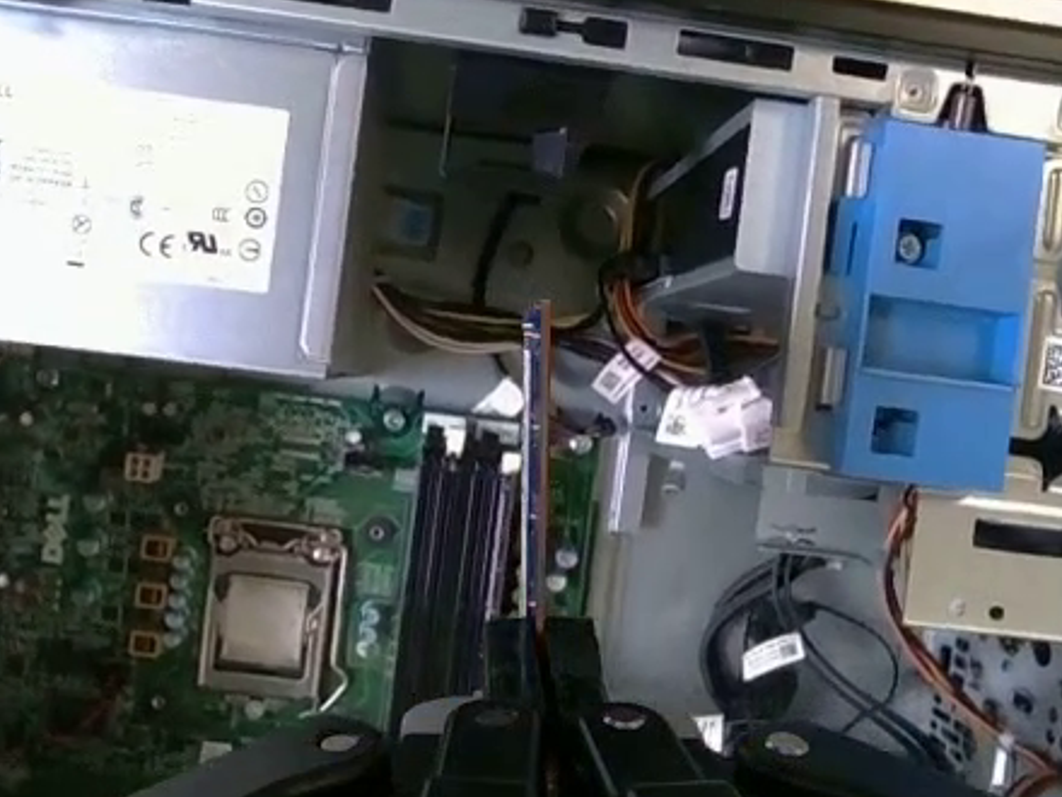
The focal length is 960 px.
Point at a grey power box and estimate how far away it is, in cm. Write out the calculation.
Pixel: (68, 179)
Edges: (37, 342), (77, 14)
Size in pixels = √((77 - 37)² + (342 - 14)²) = 330 px
Real size ≈ 7.6 cm
Distance = focal length × real size / size in pixels = 960 × 7.6 / 330 = 22.1 cm
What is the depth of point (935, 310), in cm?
22.1
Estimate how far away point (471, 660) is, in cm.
36.0
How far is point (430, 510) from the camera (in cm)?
36.1
